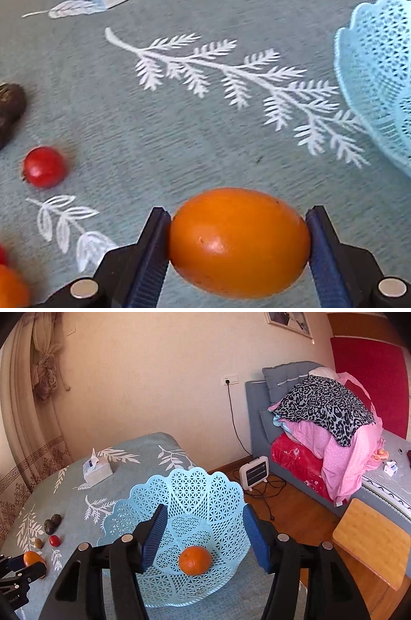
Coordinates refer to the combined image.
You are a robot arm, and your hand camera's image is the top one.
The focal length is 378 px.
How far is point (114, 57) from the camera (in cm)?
33.0
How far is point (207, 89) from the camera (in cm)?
30.2
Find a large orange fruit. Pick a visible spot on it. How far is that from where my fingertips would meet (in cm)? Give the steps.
Where the fingertips would meet: pixel (237, 218), depth ≈ 13.1 cm
Large orange fruit: pixel (240, 243), depth ≈ 9.8 cm
Ahead = object depth − fingertip depth = 9.8 − 13.1 = -3.3 cm
Right of the fingertips ≈ 0.1 cm
Down from the fingertips ≈ -0.2 cm
Total distance = √(ahead² + right² + down²) = √((-3.3)² + 0.1² + (-0.2)²) = 3.3 cm
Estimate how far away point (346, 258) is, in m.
0.088
